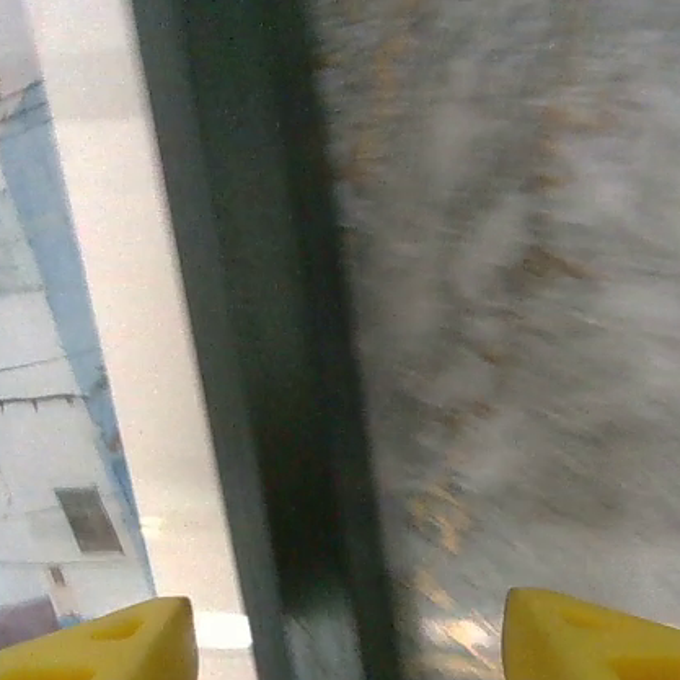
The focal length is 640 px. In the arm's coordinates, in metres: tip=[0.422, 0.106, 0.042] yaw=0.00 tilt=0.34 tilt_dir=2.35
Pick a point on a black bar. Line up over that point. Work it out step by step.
Black bar: pixel (227, 54)
Going straight down, the gripper lands at: (378, 554)
Gap right in the picture ≈ -0.021 m
Gap up in the picture ≈ 0.083 m
Picture right, in the arm's axes = (cos(yaw), sin(yaw)) = (cos(0.00), sin(0.00)) = (1.000, 0.000)
Picture up, in the arm's axes = (-sin(yaw), cos(yaw)) = (0.000, 1.000)
Move = gap right · picture right + gap up · picture up = -0.021 · (1.000, 0.000) + 0.083 · (0.000, 1.000) = (-0.021, 0.083) m
New position = tip + move = (0.422, 0.106) + (-0.021, 0.083) = (0.401, 0.189) m
Length of the move = √((-0.021)² + 0.083²) = 0.086 m
Lined up to begin with (within 0.02 m)? 0.086 ≥ 0.02, so no
